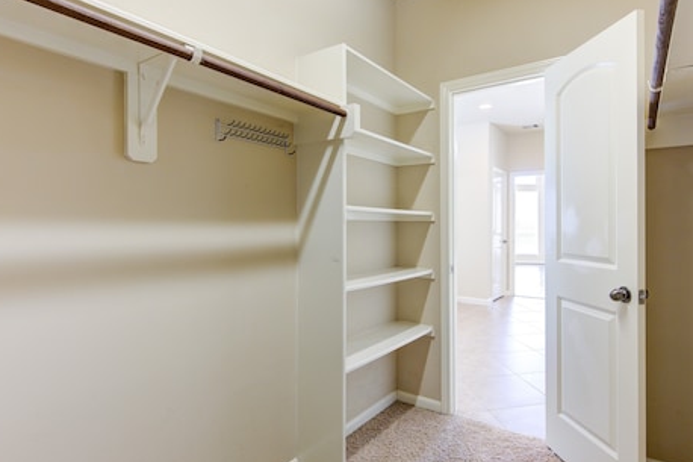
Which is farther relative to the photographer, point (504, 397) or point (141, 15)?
point (504, 397)

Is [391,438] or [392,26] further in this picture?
[392,26]

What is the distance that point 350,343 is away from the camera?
7.24ft

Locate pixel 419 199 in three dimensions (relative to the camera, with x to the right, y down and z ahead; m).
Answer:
(0.50, -0.21, 2.54)

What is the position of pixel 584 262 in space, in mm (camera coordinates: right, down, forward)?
(1085, 144, 1658)

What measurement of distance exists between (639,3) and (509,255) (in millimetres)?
5223

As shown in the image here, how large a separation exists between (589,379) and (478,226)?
447cm

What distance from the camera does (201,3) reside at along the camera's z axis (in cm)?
159

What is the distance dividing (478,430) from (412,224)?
131 cm

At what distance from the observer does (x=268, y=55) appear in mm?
1846

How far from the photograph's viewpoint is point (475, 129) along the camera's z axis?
6.01 meters

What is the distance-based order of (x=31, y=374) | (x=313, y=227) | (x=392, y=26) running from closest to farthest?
(x=31, y=374)
(x=313, y=227)
(x=392, y=26)

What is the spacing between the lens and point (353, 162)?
231cm

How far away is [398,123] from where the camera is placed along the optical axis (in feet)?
8.65

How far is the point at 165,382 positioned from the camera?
146cm

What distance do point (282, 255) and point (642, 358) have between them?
1.56 metres

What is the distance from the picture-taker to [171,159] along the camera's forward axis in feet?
4.84

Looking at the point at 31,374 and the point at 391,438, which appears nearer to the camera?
the point at 31,374

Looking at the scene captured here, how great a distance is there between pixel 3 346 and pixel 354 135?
1346 millimetres

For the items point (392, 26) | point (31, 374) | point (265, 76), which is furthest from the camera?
point (392, 26)

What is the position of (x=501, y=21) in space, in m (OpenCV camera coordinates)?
(0.92, -1.23, 2.22)

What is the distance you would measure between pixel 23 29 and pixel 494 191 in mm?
5945

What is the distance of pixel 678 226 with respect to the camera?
1.66m
